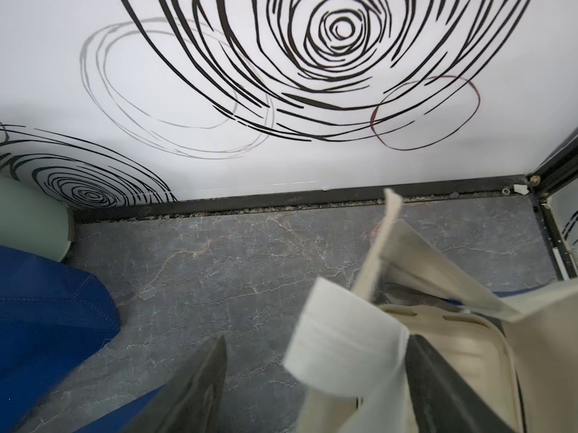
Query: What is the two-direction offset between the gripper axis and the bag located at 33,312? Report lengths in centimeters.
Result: Left by 32.3 cm / down by 15.3 cm.
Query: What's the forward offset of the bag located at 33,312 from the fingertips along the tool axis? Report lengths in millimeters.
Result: About 146 mm.
